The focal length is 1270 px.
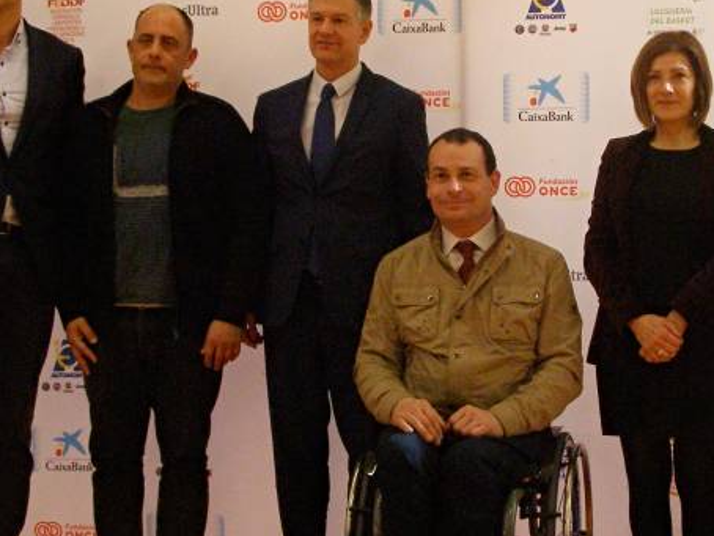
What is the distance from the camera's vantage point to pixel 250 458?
398cm

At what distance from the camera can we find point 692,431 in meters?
3.12

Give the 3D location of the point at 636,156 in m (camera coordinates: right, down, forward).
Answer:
(0.72, -0.29, 3.22)

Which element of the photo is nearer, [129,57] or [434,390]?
[434,390]

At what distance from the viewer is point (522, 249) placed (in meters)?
3.15

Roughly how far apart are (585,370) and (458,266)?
0.88 metres

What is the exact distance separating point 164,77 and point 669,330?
151cm

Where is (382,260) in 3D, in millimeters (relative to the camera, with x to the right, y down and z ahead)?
(67, -20, 3273)

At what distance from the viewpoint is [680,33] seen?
3217mm

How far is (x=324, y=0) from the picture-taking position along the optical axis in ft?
11.3

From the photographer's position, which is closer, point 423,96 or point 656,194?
point 656,194

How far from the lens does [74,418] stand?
4.06 metres

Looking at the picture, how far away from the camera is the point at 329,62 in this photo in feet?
11.5

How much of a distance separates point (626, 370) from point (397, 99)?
0.97 metres

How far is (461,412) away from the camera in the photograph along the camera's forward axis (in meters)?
2.97

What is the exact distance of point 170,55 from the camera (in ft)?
11.4

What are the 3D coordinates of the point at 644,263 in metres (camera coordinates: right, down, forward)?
(0.73, -0.01, 3.18)

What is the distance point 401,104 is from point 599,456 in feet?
3.99

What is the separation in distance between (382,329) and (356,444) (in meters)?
0.40

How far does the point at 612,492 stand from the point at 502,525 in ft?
3.33
